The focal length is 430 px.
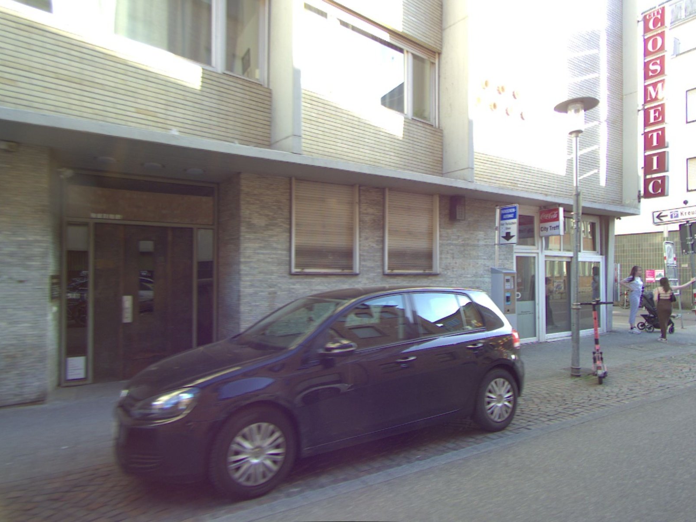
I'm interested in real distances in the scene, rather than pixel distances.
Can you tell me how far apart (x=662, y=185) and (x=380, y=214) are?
771 inches

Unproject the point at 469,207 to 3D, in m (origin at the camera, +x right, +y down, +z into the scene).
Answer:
(2.52, -1.08, 8.90)

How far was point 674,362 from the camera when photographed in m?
7.45

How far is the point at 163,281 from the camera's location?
6.80 metres

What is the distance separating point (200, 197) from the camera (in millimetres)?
8076

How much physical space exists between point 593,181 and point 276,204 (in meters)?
8.65

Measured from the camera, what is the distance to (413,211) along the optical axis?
27.4 ft

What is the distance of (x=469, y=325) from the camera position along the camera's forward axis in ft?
14.4

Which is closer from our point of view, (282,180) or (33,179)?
(33,179)

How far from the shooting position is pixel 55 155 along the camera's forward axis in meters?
5.85

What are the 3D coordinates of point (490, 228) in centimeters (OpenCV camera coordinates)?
(304, -67, 907)

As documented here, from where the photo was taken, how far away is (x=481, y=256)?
29.8ft

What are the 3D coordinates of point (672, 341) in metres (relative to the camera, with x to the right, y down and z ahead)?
(7.62, 1.82, 10.00)

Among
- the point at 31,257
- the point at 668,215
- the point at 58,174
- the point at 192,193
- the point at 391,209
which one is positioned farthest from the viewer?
the point at 668,215

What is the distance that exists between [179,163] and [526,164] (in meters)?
7.27

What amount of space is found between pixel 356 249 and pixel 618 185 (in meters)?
8.46

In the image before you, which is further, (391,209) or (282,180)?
(391,209)

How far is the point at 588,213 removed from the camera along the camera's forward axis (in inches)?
457

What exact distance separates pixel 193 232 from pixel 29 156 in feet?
7.77

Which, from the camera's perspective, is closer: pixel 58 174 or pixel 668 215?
pixel 58 174

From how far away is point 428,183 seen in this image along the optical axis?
25.8 feet

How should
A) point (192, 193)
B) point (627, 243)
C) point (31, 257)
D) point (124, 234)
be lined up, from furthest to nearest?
point (627, 243) → point (192, 193) → point (124, 234) → point (31, 257)

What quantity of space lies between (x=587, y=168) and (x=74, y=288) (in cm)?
1285
